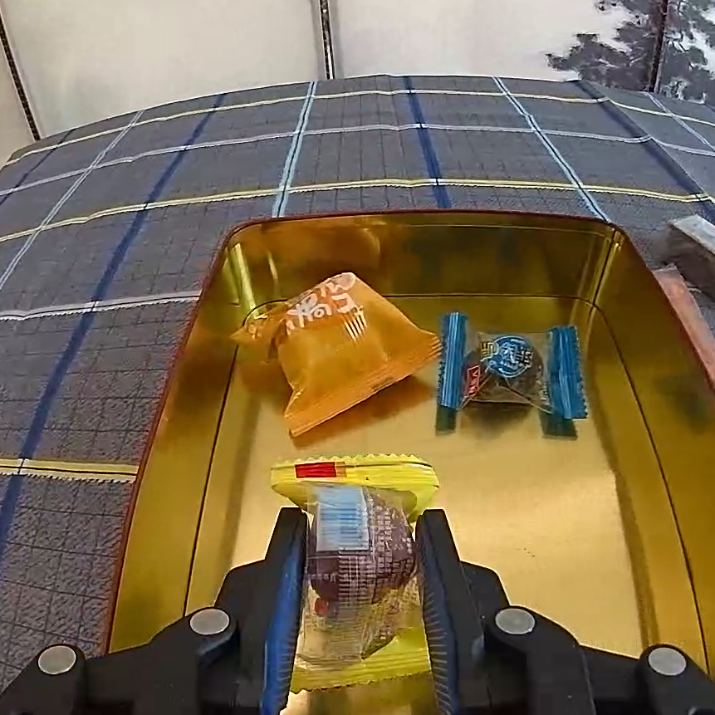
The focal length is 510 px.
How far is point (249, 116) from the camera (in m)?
0.44
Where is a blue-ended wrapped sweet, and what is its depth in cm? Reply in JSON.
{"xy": [506, 369], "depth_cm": 18.6}
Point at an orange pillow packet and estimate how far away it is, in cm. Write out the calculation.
Position in the image: (343, 349)
Edges: (308, 289), (368, 399)
Size in the image = sqrt((368 - 308)**2 + (399 - 289)**2) = 125 px
Physical size ~ 4.8 cm
Distance from the camera = focal length * physical size / size in the image = 510 * 4.8 / 125 = 19.6 cm
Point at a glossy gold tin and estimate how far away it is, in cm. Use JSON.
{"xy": [683, 462], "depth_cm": 15.8}
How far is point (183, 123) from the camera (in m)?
0.45
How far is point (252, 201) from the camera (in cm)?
32.3
